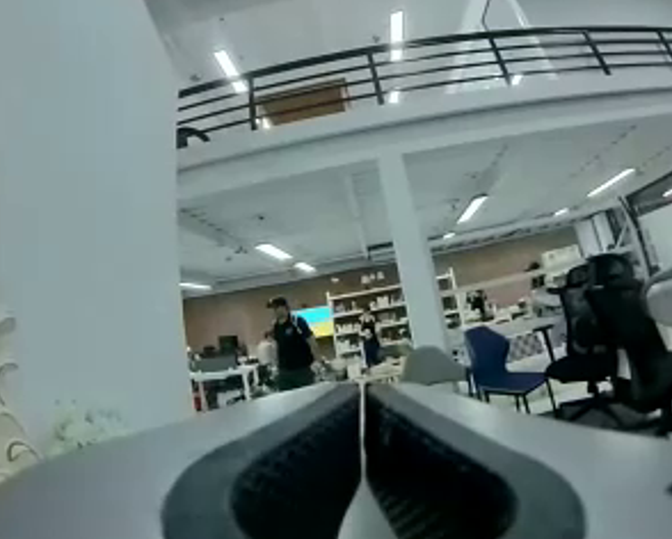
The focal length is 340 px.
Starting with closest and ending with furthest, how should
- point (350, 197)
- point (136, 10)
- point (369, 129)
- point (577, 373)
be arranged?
1. point (136, 10)
2. point (577, 373)
3. point (369, 129)
4. point (350, 197)

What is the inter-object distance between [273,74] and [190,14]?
1.674 m

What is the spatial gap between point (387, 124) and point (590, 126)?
2.178 metres

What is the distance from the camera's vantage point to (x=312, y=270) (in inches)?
243.65

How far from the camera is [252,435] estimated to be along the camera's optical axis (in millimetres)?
75

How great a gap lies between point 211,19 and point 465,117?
3496 millimetres

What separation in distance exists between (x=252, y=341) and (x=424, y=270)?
4.386 m

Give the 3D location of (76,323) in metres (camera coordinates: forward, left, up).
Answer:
(0.545, 0.461, -0.110)

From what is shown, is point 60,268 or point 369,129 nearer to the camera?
point 60,268

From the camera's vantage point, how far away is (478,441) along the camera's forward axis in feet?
0.227

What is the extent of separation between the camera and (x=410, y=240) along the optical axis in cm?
272.8

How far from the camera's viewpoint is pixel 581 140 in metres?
3.118

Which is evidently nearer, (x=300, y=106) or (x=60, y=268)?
(x=60, y=268)

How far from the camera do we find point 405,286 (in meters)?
2.706

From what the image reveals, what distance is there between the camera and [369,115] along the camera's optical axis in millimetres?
2800

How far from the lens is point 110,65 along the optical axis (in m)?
0.691

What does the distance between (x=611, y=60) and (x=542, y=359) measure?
11.926 feet

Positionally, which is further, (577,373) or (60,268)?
(577,373)

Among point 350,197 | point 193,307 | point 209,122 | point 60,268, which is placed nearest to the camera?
point 60,268

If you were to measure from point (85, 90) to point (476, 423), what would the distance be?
881 millimetres

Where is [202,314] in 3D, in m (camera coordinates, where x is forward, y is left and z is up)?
(6.383, 2.516, -0.882)

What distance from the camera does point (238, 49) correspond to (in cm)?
419.7

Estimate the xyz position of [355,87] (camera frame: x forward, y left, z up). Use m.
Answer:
(3.068, -0.182, 1.783)
